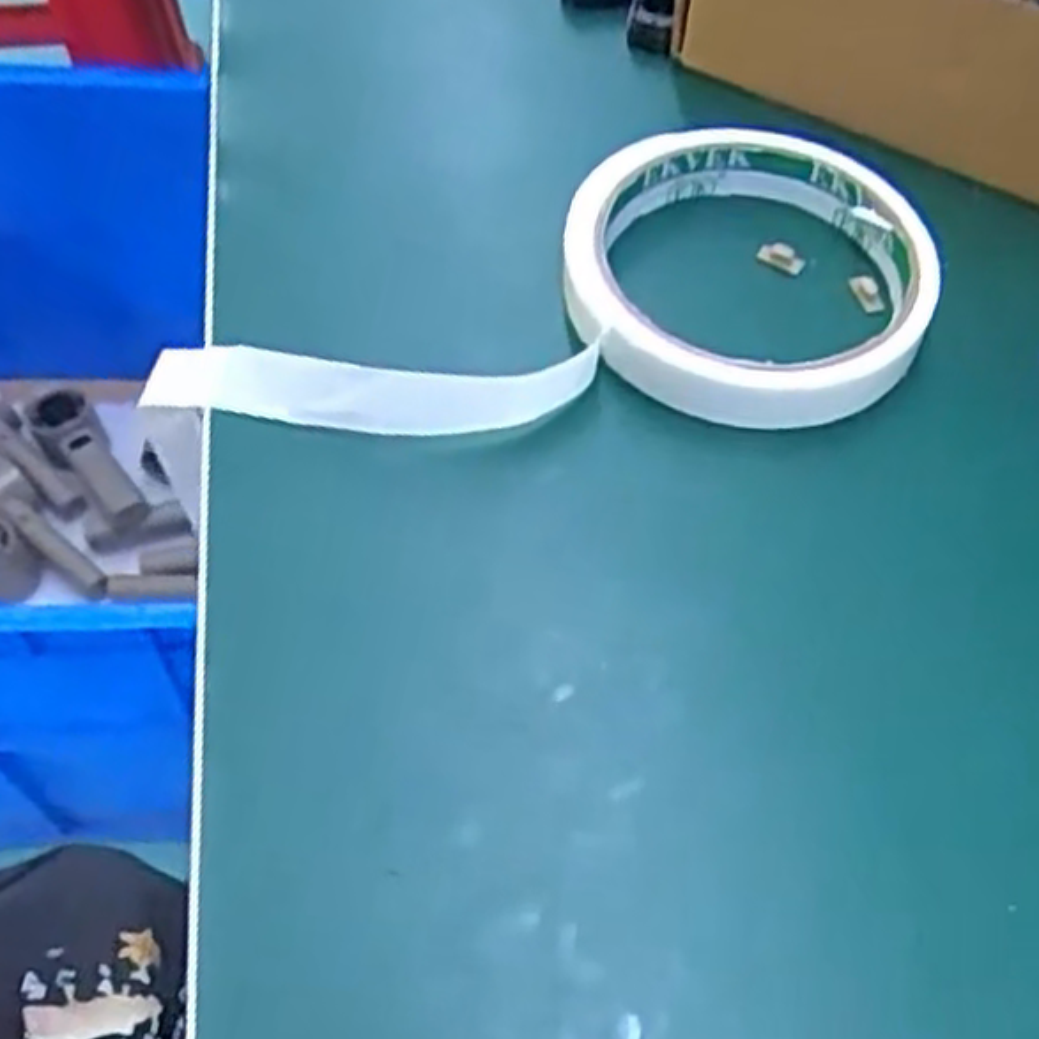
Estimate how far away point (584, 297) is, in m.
0.28
